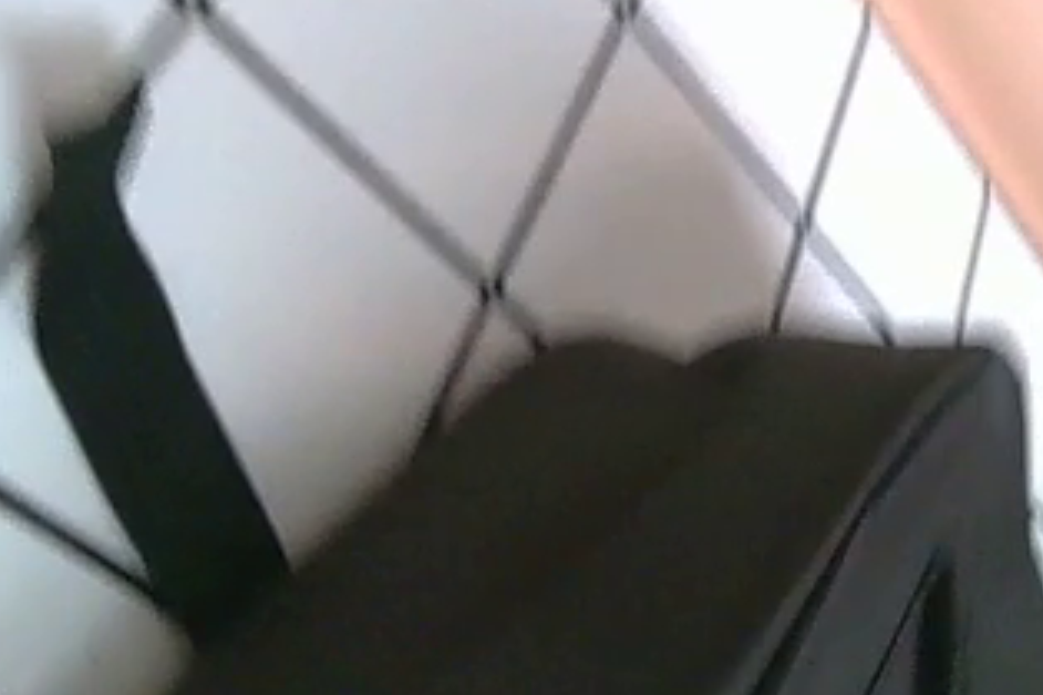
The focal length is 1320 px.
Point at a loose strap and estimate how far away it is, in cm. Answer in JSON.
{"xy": [141, 370], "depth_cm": 24.7}
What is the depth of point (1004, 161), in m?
0.54
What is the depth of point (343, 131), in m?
0.29
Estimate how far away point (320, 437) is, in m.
0.28
